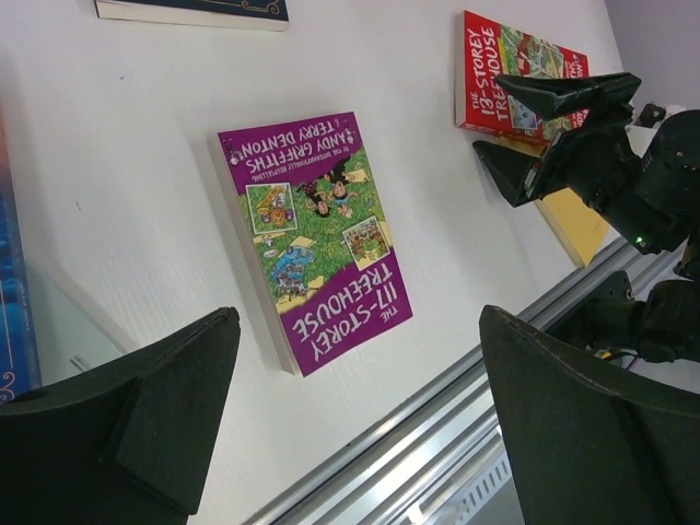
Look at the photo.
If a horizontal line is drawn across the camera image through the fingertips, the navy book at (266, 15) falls above it.
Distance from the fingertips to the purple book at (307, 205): 216 mm.
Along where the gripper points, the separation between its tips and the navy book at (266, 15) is 302 mm.
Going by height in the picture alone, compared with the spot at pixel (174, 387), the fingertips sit higher.
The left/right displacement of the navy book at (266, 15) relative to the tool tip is 78 mm to the left.
